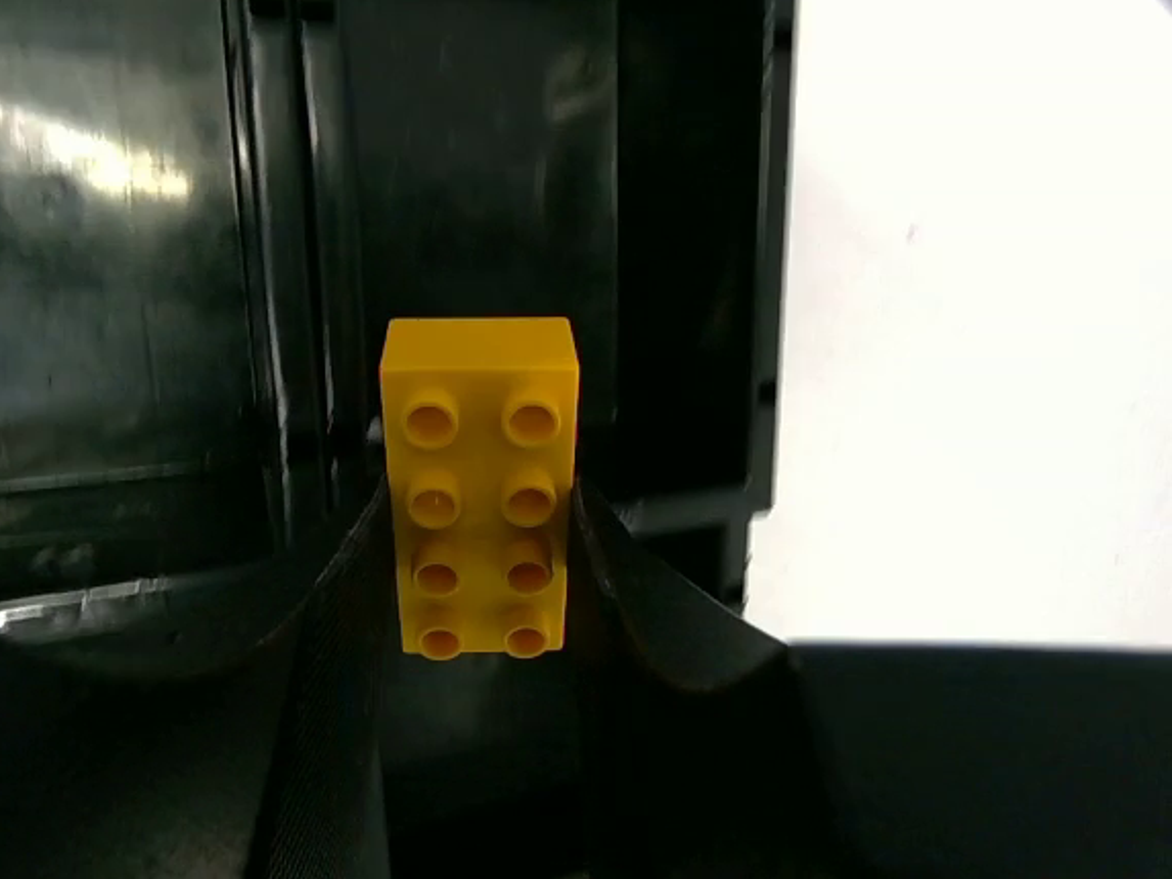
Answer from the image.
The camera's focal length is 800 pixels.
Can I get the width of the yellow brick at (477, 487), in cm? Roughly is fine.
roughly 3 centimetres
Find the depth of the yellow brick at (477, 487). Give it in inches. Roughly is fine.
The camera is 5 inches from the yellow brick at (477, 487).
